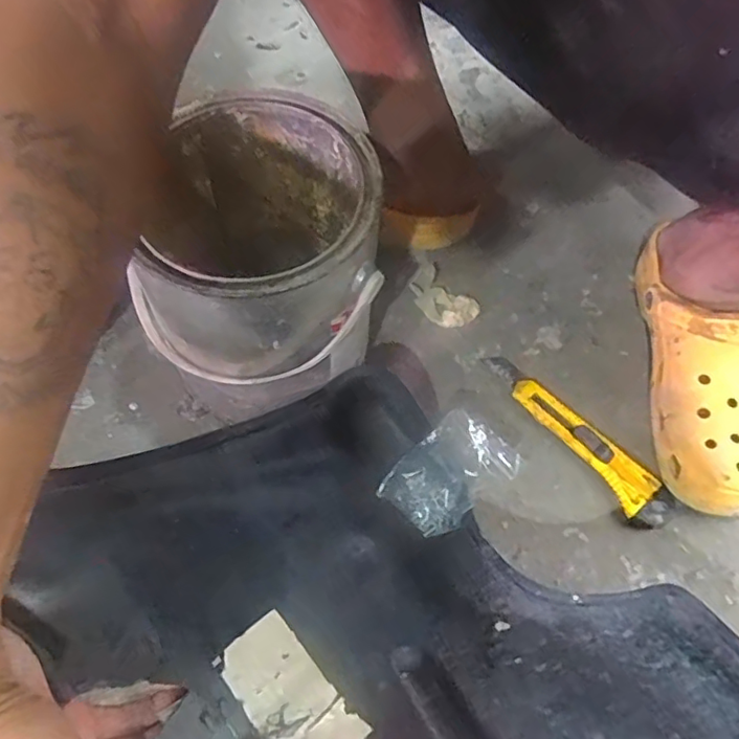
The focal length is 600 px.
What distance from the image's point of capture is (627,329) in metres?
0.559

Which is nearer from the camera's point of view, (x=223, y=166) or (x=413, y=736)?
(x=413, y=736)

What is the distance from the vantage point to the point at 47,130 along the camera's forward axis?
0.594ft

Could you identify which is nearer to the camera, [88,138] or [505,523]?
[88,138]

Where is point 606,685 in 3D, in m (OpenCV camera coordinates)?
(0.125, 0.168, 0.336)

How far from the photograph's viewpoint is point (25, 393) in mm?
196

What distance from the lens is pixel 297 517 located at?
1.282ft

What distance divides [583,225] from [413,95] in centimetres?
24.0

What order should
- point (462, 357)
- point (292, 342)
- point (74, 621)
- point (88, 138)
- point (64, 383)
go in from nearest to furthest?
point (88, 138), point (64, 383), point (74, 621), point (292, 342), point (462, 357)

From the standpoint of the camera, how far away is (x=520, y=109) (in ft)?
2.309

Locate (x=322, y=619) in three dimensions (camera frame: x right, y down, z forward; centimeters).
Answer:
(-2.9, 14.8, 35.9)

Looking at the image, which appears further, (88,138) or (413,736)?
(413,736)

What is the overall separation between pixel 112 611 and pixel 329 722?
0.409 feet

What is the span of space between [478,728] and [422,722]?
29 mm

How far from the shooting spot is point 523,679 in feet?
1.137

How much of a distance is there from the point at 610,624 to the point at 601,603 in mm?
12

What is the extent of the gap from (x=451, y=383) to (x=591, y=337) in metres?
0.139

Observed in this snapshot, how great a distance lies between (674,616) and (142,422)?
1.292 ft

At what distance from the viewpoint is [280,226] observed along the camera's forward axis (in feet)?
1.634

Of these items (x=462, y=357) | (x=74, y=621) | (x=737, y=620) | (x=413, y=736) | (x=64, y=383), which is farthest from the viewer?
(x=462, y=357)

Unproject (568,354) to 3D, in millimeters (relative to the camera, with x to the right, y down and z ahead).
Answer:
(174, -14, 545)

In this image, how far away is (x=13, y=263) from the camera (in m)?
0.182

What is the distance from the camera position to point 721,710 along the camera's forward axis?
323 mm
